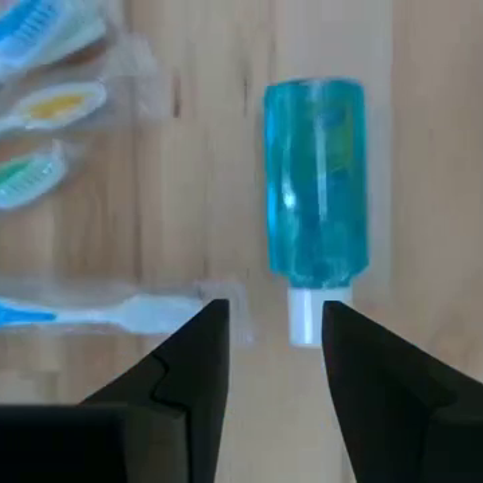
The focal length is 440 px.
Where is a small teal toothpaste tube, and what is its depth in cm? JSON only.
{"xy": [315, 181], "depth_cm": 14.4}
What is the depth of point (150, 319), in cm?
16.1
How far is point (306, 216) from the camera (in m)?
0.145
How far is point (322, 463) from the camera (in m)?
0.171
